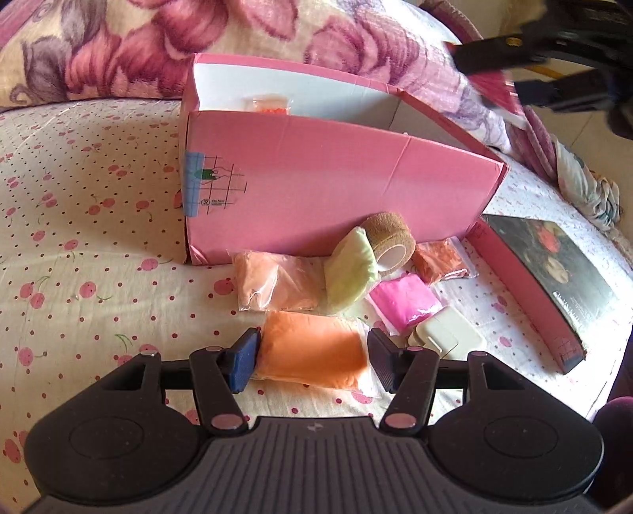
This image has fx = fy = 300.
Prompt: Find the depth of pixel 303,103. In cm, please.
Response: approximately 31.8cm

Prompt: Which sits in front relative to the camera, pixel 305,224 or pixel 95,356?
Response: pixel 95,356

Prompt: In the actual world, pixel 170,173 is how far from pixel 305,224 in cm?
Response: approximately 15.7cm

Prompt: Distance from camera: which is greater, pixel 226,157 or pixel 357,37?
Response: pixel 357,37

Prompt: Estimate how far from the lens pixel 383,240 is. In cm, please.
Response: approximately 19.7cm

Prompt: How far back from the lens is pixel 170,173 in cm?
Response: approximately 25.2cm

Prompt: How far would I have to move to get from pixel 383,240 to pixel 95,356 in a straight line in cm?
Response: approximately 19.3cm

